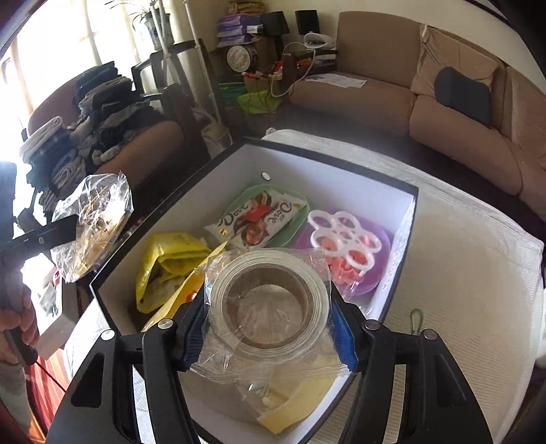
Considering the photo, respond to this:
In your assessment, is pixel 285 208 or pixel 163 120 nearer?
pixel 285 208

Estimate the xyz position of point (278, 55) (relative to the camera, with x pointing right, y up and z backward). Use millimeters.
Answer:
(88, 1420, -1314)

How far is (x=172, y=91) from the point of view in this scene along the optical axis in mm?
675

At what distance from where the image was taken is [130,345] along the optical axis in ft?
0.200

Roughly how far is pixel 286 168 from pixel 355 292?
214 millimetres

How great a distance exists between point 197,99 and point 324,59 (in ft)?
3.155

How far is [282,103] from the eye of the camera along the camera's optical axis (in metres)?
1.094

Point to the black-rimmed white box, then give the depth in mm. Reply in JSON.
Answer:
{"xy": [341, 170], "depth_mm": 268}

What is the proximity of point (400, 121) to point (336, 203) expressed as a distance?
708mm

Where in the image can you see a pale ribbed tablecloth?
(460,246)

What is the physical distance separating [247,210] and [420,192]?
0.350 meters

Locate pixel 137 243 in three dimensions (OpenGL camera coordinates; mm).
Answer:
(-174, -22, -239)

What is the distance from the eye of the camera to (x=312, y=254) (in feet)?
0.376

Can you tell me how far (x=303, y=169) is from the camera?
310 millimetres

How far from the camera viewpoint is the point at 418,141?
66.6 cm

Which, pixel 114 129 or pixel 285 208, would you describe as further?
pixel 114 129

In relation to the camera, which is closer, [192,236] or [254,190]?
[192,236]

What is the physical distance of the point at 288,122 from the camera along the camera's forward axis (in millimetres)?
1080

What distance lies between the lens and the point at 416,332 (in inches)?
8.17
